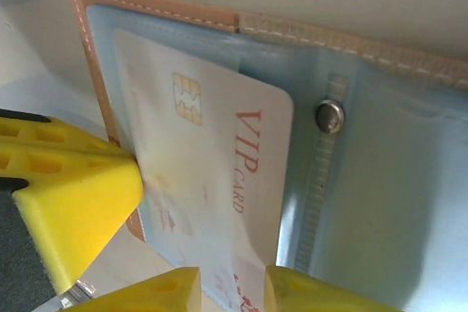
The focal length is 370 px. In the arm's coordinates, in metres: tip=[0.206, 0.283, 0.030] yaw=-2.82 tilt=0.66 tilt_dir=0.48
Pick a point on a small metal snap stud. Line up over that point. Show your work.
Small metal snap stud: at (331, 115)
Spot straight below the gripper: (259, 257)
Offset right in the image ≈ 0.013 m
Offset up in the image ≈ 0.046 m
Image right, in the arm's axes = (cos(yaw), sin(yaw)) = (cos(-2.82), sin(-2.82)) = (-0.949, -0.316)
Image up, in the arm's axes = (-sin(yaw), cos(yaw)) = (0.316, -0.949)
Move = offset right × image right + offset up × image up = 0.013 × (-0.949, -0.316) + 0.046 × (0.316, -0.949) = (0.002, -0.048) m
Goal = tip + move = (0.206, 0.283) + (0.002, -0.048) = (0.208, 0.235) m
Length of the move = √(0.002² + (-0.048)²) = 0.048 m
Already lined up (within 0.02 m)? 0.048 ≥ 0.02, so no
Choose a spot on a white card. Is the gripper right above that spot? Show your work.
White card: at (211, 161)
Spot straight below the gripper: (259, 257)
Offset right in the image ≈ -0.016 m
Offset up in the image ≈ 0.024 m
Image right, in the arm's axes = (cos(yaw), sin(yaw)) = (cos(-2.82), sin(-2.82)) = (-0.949, -0.316)
Image up, in the arm's axes = (-sin(yaw), cos(yaw)) = (0.316, -0.949)
Move = offset right × image right + offset up × image up = -0.016 × (-0.949, -0.316) + 0.024 × (0.316, -0.949) = (0.023, -0.018) m
Goal = tip + move = (0.206, 0.283) + (0.023, -0.018) = (0.229, 0.265) m
Length of the move = √(0.023² + (-0.018)²) = 0.029 m
Lined up (within 0.02 m)? 0.029 ≥ 0.02, so no
